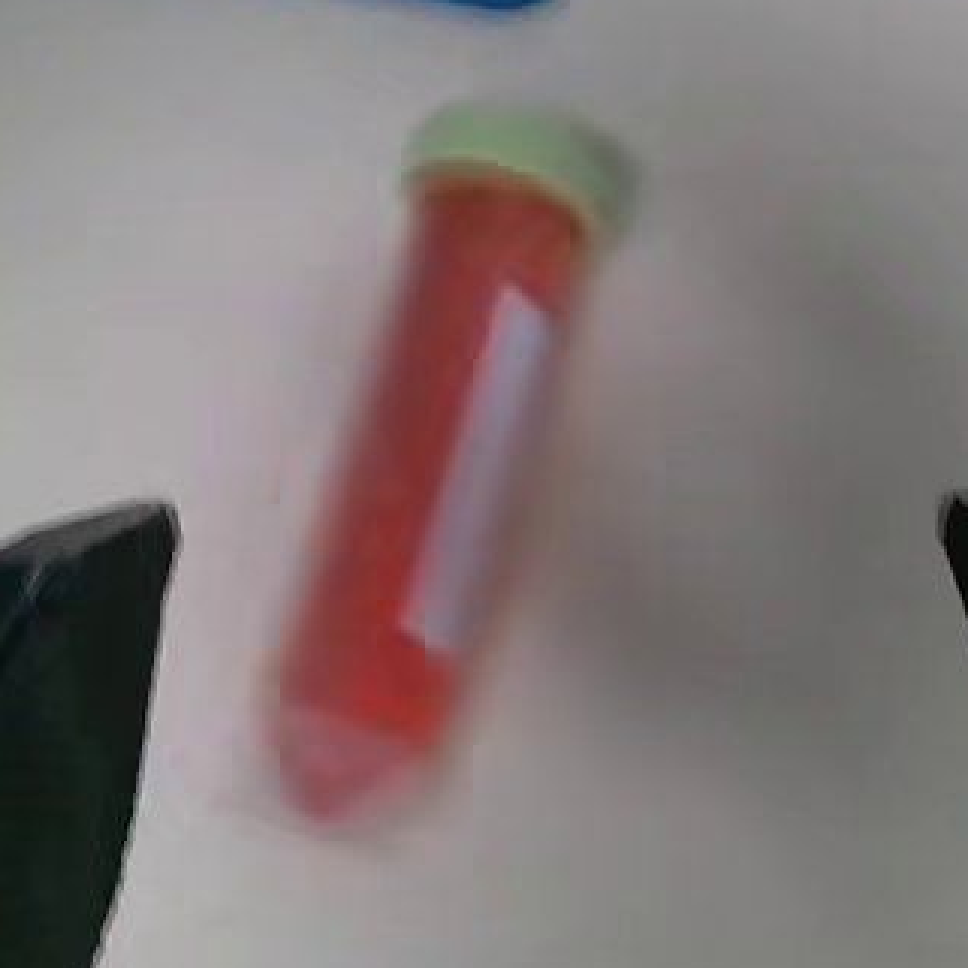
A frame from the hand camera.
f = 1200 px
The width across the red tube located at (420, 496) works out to 0.028 m.
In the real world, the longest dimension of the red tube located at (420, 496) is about 0.116 m.
